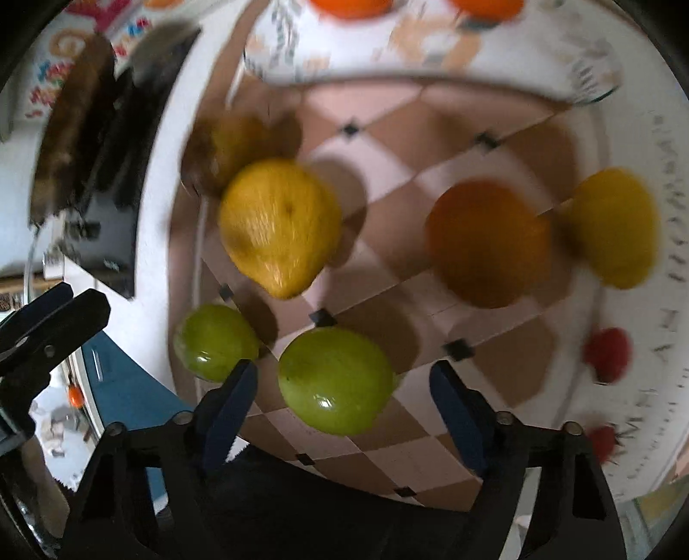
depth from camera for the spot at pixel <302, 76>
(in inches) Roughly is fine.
The depth is 5 inches.
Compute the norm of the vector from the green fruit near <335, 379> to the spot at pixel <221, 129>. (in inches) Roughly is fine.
Just about 6 inches.
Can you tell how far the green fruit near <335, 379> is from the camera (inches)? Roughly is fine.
About 4 inches.
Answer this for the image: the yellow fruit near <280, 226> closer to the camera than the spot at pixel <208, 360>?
yes
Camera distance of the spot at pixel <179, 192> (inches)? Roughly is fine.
Close to 8 inches.
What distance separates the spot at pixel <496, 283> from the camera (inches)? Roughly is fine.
3 inches or so.
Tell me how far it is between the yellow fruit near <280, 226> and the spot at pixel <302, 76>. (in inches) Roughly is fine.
Estimated: 5 inches.
